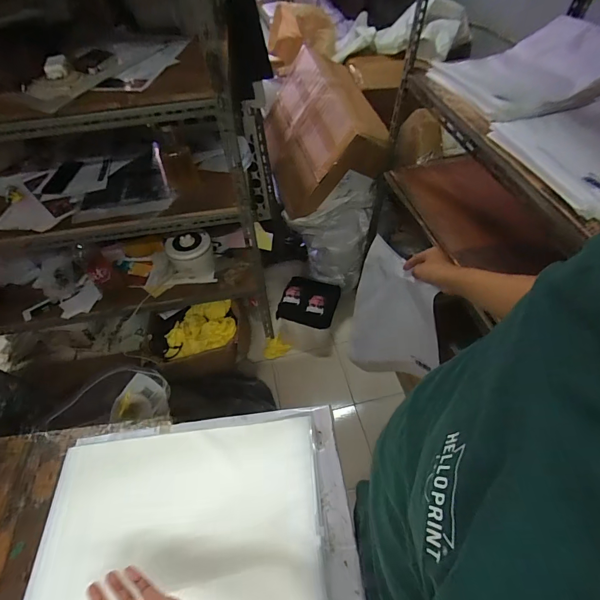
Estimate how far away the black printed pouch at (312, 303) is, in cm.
164.6
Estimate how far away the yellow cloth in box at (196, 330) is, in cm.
161.1
